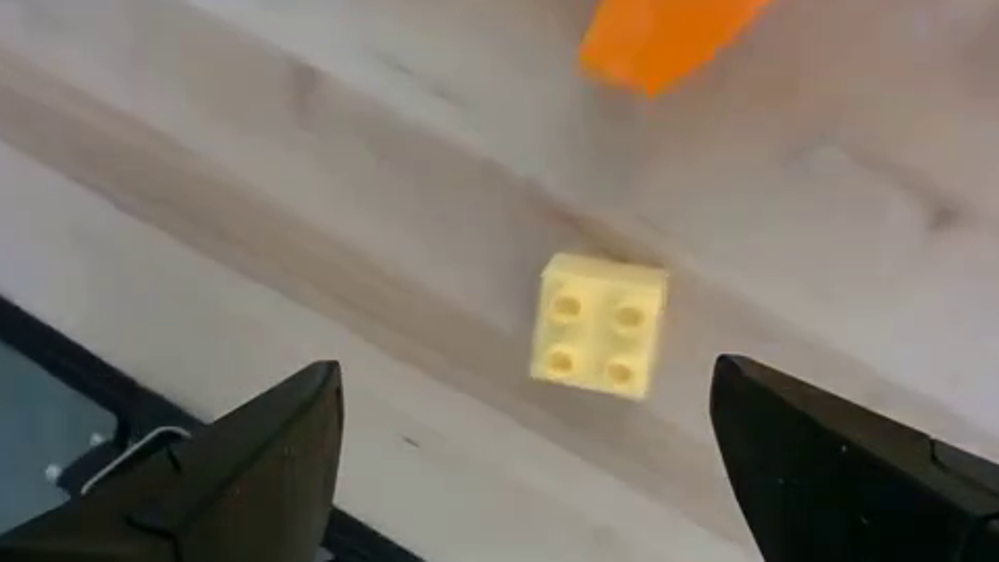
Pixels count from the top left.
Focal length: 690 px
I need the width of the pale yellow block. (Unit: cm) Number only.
3.2

